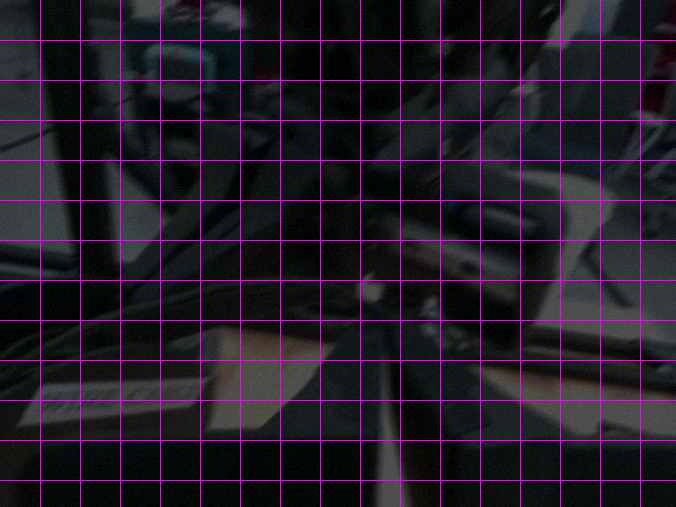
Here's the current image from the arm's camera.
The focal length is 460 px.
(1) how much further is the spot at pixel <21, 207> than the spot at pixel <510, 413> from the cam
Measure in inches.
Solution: 82.6
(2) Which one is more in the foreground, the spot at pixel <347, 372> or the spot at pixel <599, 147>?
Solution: spot at pixel <347, 372>
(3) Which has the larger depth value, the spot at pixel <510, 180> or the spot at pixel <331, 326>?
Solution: spot at pixel <331, 326>
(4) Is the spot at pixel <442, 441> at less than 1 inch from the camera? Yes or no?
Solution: No.
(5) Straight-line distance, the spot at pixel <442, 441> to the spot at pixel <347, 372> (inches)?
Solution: 0.7
